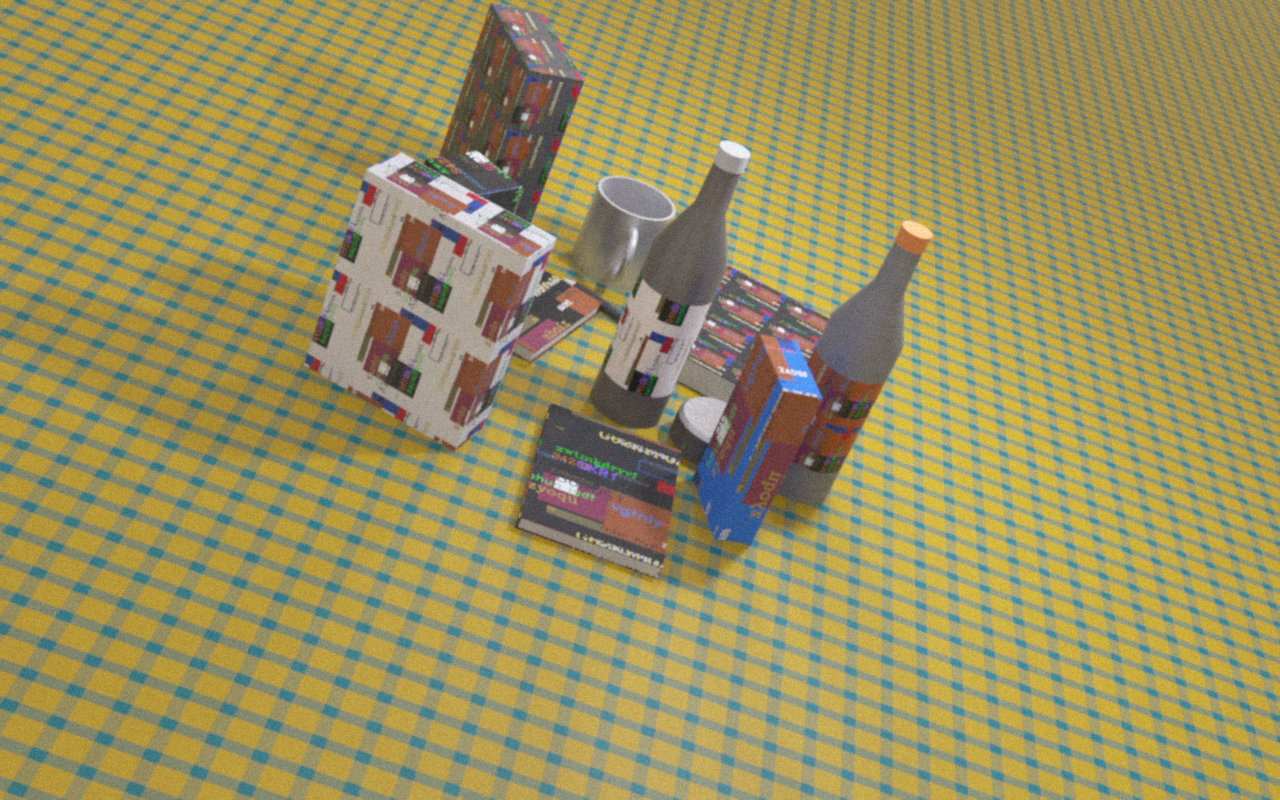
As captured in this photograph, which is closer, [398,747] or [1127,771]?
[398,747]

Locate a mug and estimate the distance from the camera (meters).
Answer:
(620,231), 2.094 meters

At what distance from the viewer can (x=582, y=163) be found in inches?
93.10

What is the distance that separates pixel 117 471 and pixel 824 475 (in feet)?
2.251

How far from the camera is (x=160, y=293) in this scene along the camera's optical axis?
1.808m

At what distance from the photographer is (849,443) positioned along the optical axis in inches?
73.97

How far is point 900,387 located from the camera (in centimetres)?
218.0

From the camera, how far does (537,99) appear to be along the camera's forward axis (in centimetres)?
203.2

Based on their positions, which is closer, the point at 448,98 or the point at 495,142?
the point at 495,142

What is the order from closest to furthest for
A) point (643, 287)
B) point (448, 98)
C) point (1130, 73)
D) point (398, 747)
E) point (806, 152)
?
point (398, 747) < point (643, 287) < point (448, 98) < point (806, 152) < point (1130, 73)

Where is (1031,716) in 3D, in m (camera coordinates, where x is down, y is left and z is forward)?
(0.288, -0.356, 1.749)

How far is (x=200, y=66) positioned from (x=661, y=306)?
2.340 ft

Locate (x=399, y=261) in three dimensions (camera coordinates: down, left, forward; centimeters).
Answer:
(-12.3, 21.4, 171.0)

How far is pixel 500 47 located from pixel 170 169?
37.5 cm

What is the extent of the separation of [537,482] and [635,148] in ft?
2.672

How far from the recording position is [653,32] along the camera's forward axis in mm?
2812

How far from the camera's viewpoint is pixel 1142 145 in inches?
125.19

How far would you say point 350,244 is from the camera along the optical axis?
5.653ft
